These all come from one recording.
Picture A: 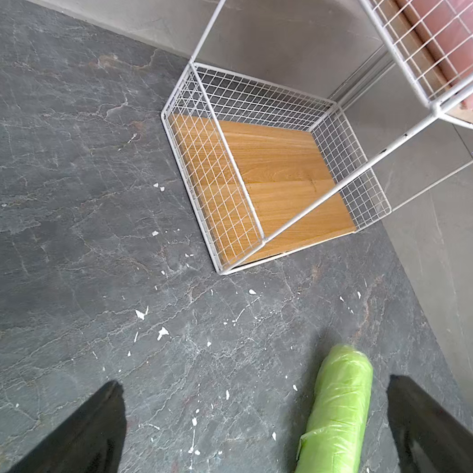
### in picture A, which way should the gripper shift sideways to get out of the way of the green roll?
Left

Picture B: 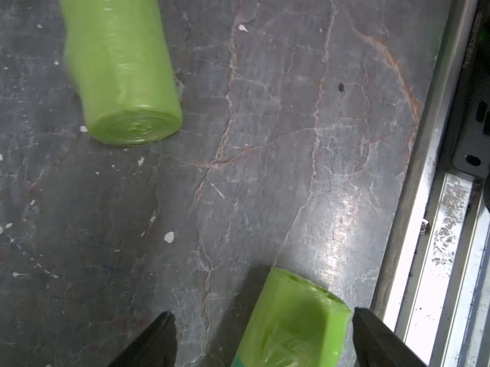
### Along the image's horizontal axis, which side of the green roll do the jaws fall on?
Right

